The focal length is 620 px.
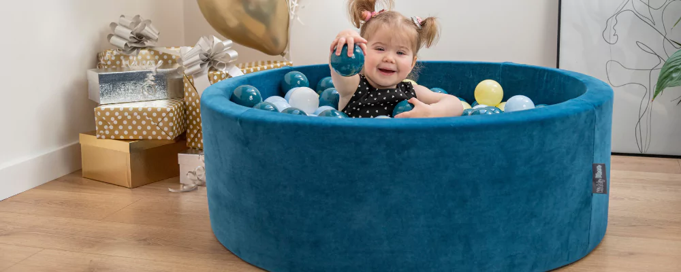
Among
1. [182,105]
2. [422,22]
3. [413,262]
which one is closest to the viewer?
[413,262]

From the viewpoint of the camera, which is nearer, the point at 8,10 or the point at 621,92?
the point at 8,10

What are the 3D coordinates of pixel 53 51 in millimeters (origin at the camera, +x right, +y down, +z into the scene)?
(-1103, -326, 2365)

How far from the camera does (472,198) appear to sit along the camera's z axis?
4.47ft

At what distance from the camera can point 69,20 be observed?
2441 millimetres

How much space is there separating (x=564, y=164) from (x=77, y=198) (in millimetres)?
1608

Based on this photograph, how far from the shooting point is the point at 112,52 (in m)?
2.54

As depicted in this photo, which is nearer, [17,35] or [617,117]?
[17,35]

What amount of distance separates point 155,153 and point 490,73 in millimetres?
1332

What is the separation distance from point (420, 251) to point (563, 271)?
399mm

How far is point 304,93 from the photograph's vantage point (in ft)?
7.13

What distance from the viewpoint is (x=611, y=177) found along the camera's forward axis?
235 cm

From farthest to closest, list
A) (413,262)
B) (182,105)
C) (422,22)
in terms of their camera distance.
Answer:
(182,105)
(422,22)
(413,262)

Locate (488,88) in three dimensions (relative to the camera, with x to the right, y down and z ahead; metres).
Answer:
(0.54, -0.17, 2.26)

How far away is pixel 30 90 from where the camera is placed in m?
2.27

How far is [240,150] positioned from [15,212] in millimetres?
995

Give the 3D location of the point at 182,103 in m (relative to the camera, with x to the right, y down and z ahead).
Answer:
(-0.61, -0.13, 2.37)

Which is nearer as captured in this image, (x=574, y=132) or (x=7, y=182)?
(x=574, y=132)

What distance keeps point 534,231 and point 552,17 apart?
162 cm

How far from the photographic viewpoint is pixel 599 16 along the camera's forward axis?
8.65ft

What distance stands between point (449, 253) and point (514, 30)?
171cm

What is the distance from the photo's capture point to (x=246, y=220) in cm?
154

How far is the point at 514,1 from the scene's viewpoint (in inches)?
111
